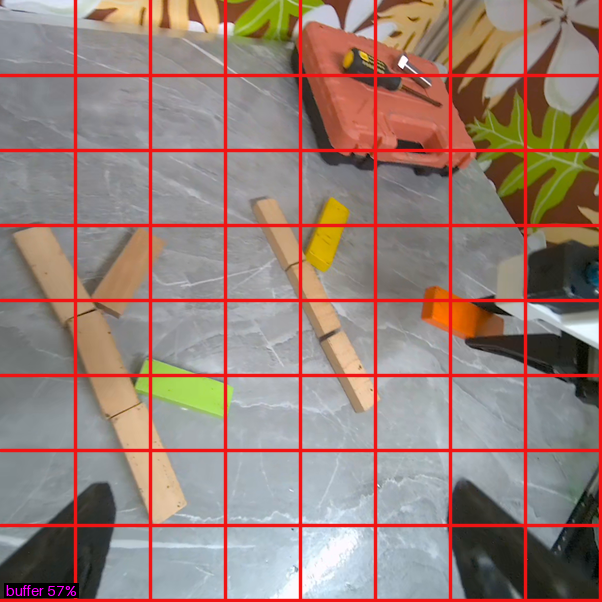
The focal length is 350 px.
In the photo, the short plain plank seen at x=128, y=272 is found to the left of the gripper.
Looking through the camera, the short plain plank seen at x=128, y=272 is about 29.1 cm away.
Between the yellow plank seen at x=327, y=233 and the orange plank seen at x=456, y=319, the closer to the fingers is the orange plank.
